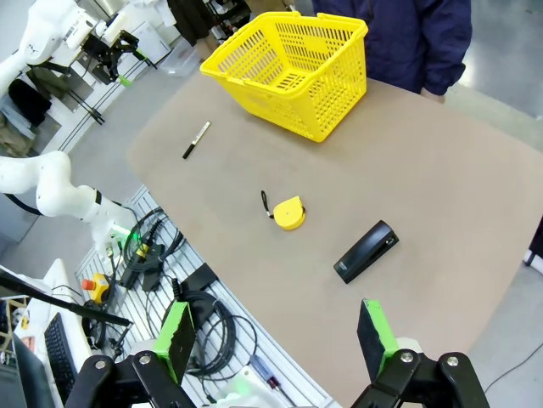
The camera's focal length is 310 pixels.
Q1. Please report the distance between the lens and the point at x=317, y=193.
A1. 0.61 m

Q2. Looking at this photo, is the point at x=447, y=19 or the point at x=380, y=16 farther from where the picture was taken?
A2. The point at x=380, y=16

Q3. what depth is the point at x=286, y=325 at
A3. 0.51 m

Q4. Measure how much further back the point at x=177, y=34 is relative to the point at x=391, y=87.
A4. 2.99 m

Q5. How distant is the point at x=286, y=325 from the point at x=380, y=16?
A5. 0.66 m

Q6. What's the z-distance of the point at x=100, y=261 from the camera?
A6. 1.04 m

